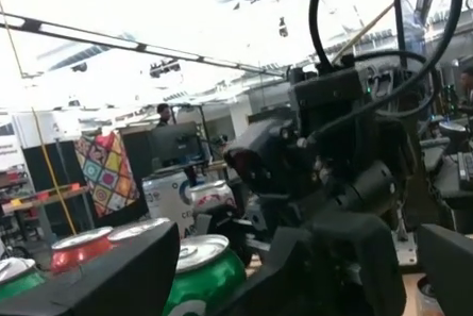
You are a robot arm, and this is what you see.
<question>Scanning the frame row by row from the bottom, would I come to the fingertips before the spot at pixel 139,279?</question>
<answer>Nope.</answer>
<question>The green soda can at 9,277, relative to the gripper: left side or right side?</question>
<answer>left</answer>
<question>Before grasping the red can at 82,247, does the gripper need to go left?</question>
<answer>Yep.</answer>
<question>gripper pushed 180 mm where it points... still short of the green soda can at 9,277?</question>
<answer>Nope.</answer>
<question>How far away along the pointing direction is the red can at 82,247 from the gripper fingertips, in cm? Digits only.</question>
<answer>16.5</answer>
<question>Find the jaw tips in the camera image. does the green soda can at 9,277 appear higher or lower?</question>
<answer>Lower.</answer>
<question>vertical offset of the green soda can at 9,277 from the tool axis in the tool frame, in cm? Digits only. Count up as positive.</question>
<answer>-8.9</answer>
